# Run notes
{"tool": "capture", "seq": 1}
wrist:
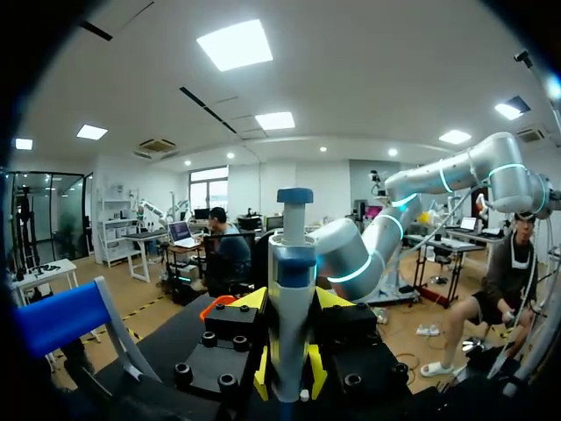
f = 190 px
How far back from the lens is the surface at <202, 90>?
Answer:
The depth is 1.72 m.
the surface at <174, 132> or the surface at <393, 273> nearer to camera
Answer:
Going with the surface at <393, 273>.
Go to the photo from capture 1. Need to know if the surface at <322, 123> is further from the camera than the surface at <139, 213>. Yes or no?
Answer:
yes
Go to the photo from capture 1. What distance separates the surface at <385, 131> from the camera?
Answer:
Close to 3.12 m.
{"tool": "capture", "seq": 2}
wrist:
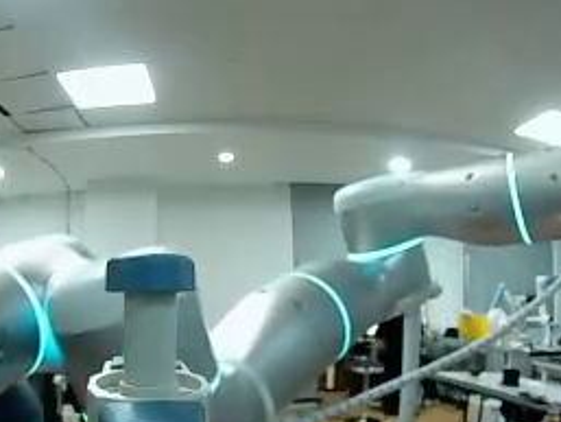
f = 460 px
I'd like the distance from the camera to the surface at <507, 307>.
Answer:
It's roughly 5.05 m from the lens.
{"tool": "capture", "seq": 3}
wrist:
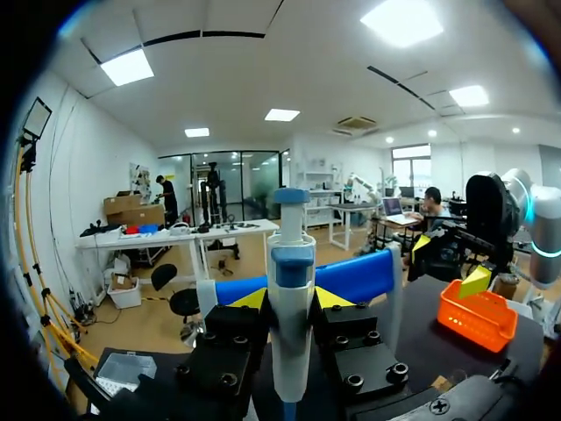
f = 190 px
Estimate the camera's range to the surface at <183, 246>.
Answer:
Somewhere near 3.36 m.
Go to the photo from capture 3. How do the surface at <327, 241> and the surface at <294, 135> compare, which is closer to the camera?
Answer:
The surface at <327, 241> is the nearer one.
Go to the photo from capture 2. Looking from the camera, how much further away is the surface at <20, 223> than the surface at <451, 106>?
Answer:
1.39 m more distance.
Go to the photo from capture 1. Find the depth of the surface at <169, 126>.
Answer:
Its depth is about 2.44 m.
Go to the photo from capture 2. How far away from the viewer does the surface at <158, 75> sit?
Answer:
I'd say 3.01 m.
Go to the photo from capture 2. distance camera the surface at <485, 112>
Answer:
It's about 3.65 m away.
